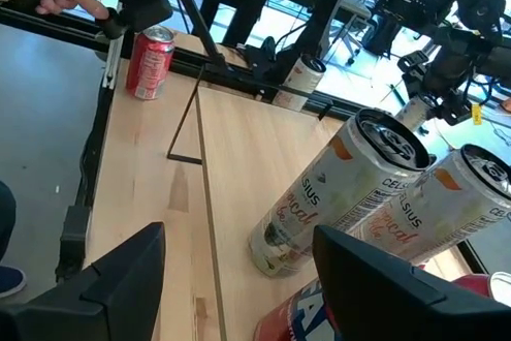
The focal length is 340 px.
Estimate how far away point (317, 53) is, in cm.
66.5
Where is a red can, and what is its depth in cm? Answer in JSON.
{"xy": [154, 40], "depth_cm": 53.4}
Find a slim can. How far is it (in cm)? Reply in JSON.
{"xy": [372, 161], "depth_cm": 19.6}
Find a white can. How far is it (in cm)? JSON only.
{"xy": [306, 75], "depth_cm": 61.6}
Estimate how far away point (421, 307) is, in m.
0.06
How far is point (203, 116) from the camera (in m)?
0.41
